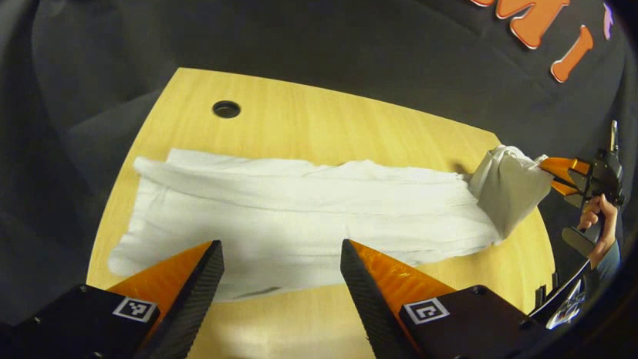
**Next: point (x=368, y=39) or point (x=241, y=85), which is closer to the camera?**
Point (x=368, y=39)

**depth check: point (x=217, y=207) beyond point (x=438, y=76)? Yes or no?**
No

**distance camera point (x=93, y=80)**
31.8cm

**Depth estimate for point (x=374, y=223), please.**
41.3cm

**Find the distance between point (x=210, y=23) and the camera.**
38.1cm

